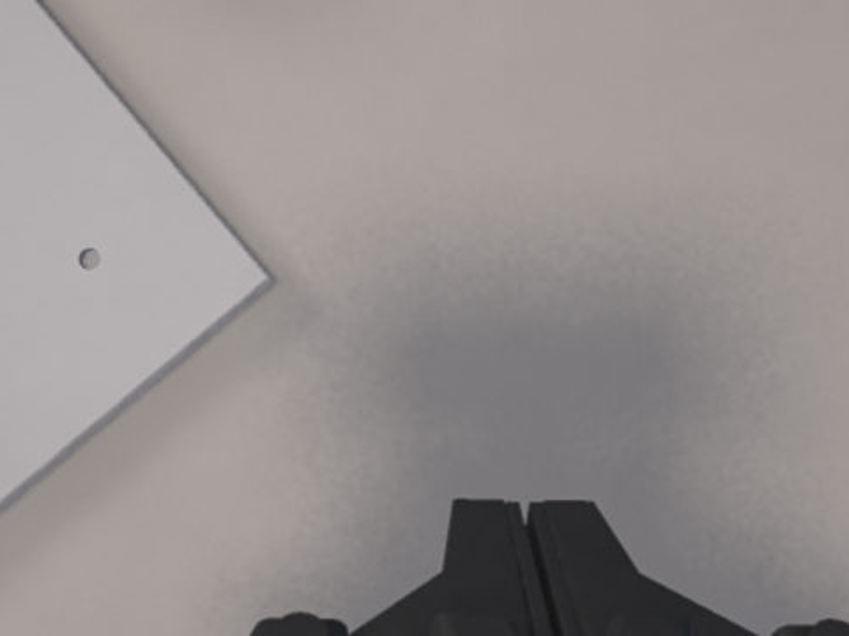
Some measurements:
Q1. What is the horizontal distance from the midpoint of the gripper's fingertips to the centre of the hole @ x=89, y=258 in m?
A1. 0.084 m

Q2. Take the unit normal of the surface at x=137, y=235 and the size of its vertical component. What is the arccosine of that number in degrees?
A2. 0°

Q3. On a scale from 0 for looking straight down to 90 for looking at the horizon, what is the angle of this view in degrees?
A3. 5°

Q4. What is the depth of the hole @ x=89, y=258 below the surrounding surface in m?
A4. 0.003 m

